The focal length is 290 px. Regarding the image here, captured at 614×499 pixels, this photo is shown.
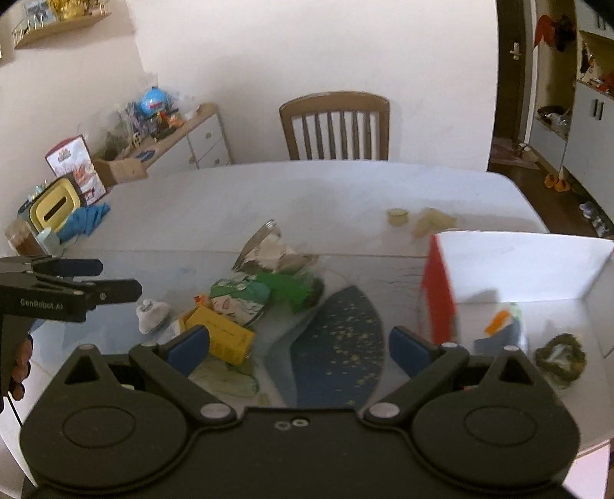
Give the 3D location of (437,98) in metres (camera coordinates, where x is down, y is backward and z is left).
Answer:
(-0.706, -0.976, -0.579)

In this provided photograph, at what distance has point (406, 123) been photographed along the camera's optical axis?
109.6cm

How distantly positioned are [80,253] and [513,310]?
2.661ft

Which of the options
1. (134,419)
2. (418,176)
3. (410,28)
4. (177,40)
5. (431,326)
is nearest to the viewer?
(134,419)

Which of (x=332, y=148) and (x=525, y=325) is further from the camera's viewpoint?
(x=332, y=148)

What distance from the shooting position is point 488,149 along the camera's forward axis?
3.523 ft

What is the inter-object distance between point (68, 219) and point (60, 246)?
0.311 ft

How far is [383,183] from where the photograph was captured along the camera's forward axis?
516mm

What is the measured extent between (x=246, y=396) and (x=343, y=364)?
10.7 cm

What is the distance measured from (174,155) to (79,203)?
15.47 inches

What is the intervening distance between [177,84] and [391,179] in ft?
3.907

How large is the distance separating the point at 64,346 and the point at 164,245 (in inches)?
10.58

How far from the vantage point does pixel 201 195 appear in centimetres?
59.8

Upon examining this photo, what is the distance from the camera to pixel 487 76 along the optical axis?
2.714ft

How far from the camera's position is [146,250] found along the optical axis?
488mm

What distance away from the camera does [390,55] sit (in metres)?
0.889

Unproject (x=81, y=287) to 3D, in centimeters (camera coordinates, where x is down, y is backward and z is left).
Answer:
(1.7, -16.0, 15.8)

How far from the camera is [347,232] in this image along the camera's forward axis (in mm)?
432

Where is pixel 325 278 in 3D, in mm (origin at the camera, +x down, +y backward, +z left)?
(20, -374, -31)

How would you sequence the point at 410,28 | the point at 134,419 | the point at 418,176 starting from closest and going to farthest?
the point at 134,419
the point at 418,176
the point at 410,28

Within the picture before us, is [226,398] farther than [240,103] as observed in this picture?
No

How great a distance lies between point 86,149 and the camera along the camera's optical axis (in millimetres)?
621

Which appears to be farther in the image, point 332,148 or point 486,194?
point 332,148
